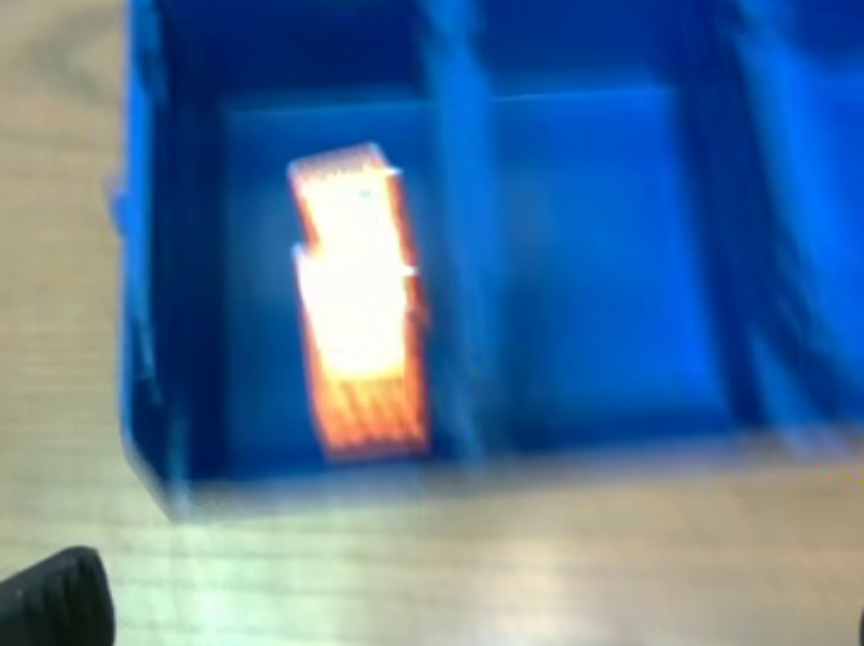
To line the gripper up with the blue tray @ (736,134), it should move 3 inches to the right and 0 inches up.
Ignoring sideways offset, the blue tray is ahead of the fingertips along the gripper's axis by 8 inches.
